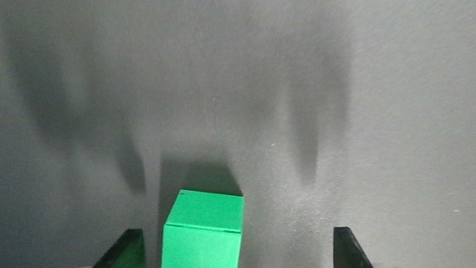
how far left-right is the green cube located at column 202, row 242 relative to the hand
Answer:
15 mm to the left, approximately.
